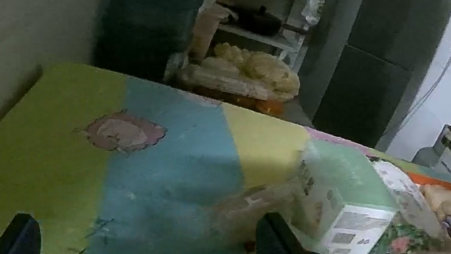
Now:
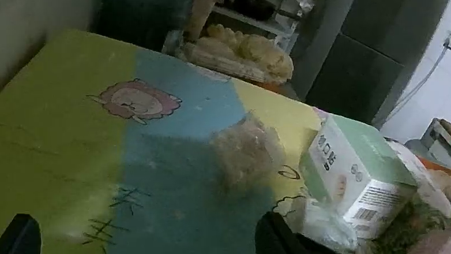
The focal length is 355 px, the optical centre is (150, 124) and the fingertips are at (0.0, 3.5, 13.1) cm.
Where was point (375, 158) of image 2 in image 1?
[352, 182]
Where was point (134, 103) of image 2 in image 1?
[119, 134]
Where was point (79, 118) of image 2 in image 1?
[65, 152]
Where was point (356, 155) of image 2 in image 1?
[332, 181]
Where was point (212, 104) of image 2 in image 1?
[198, 131]
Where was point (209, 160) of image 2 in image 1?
[188, 189]
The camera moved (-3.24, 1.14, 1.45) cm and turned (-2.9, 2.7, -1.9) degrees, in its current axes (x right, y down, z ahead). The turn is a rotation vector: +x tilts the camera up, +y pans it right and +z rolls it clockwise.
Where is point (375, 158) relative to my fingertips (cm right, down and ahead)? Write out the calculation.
Match in image 1: (352, 182)
Lens distortion: too large to triangulate
Depth ≈ 24.7 cm
Right of the camera ≈ 18.4 cm
Down from the camera ≈ 2.8 cm
Offset = (right, down, depth) − fingertips = (18.4, 2.8, 24.7) − (0.0, 3.5, 13.1) = (18.4, -0.7, 11.6) cm
Would closing now pinch that exact spot? no
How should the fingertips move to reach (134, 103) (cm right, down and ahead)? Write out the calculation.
Match in image 1: (119, 134)
Lens distortion: small
Without the rotation = (119, 134) rotated by (2.9, -2.7, 1.9) degrees = (102, 115)
Disparity in x = 102 − 134 = -32 px
Pixels from centre = 102 − 150 = -48 px
Depth = (focal length × move right − pixels from centre × move ahead) / disparity = (355 × (-3.24) − (-48) × 1.45) / (-32) = (-1150.2 − (-69.6)) / (-32) = -1080.6 / (-32) = 33.8 cm
Right of the camera = (x − centre x) × depth / focal length = (134 − 150) × 33.8 / 355 = -1.5 cm
Down from the camera = (y − centre y) × depth / focal length = (103 − 124) × 33.8 / 355 = -2.0 cm
Offset = (right, down, depth) − fingertips = (-1.5, -2.0, 33.8) − (0.0, 3.5, 13.1) = (-1.5, -5.5, 20.7) cm
Would closing now pinch that exact spot? no
